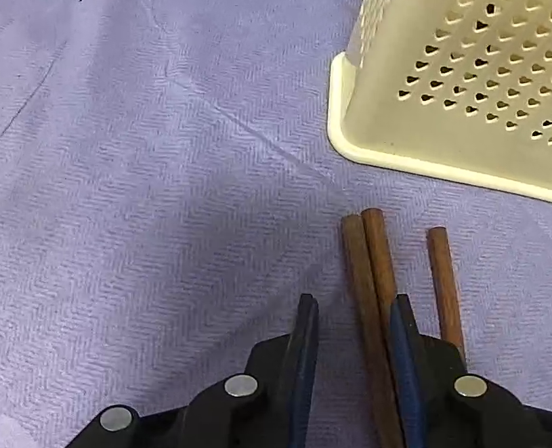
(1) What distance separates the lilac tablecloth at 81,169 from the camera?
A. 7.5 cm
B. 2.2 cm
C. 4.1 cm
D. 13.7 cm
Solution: D
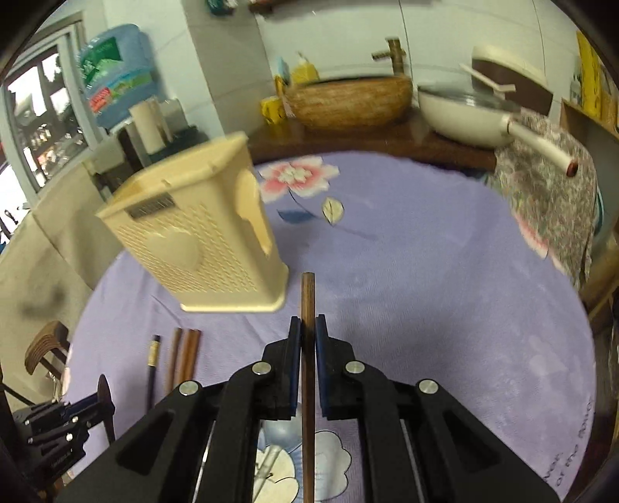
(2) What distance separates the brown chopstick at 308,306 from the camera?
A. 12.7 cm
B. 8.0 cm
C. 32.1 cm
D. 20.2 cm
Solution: A
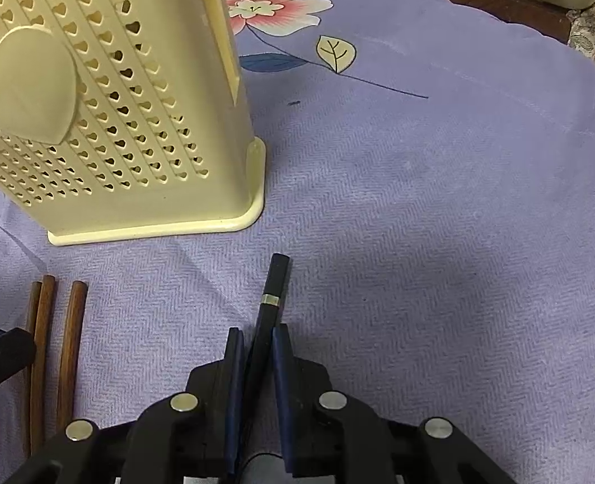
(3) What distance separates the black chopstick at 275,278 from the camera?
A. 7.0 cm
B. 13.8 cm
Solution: B
